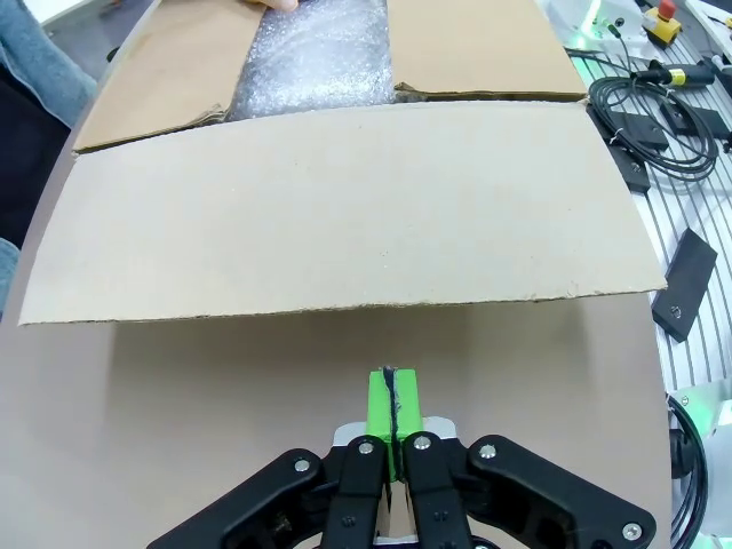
Q: Which is the more distant of the spot at (310, 34) and the spot at (612, 148)?
A: The spot at (612, 148)
Q: Between the spot at (193, 442) and the spot at (408, 215), what's closest to the camera?
A: The spot at (408, 215)
Q: Measure the straight-line distance from the spot at (408, 215) to the spot at (310, 34).
A: 21.3cm
Q: Depth of the spot at (47, 423) from the viewer?
A: 25.8cm
Q: Determine whether the spot at (311, 86) is positioned at a distance of less than 40cm from the camera.
A: Yes
Q: depth of the spot at (24, 340)
A: 28.8cm
Q: Report the point-to-point distance between the spot at (193, 442) and the spot at (47, 423).
A: 15.0cm
Q: Find the distance between the spot at (311, 86) and the spot at (612, 148).
A: 43.5cm
